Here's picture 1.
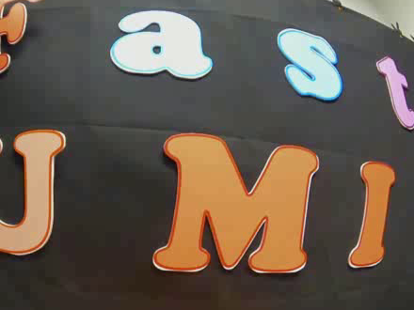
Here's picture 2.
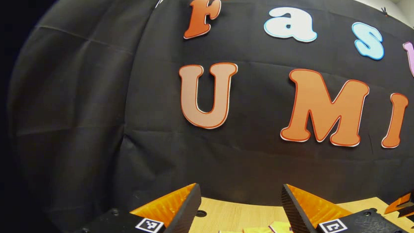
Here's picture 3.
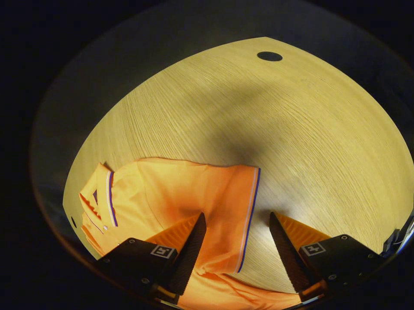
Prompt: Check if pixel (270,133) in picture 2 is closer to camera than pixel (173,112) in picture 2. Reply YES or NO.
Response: YES

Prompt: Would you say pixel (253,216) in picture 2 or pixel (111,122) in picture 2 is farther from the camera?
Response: pixel (111,122) in picture 2

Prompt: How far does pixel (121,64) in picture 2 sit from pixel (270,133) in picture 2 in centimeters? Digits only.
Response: 77.3

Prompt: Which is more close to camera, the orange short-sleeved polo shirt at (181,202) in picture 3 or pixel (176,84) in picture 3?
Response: orange short-sleeved polo shirt at (181,202) in picture 3

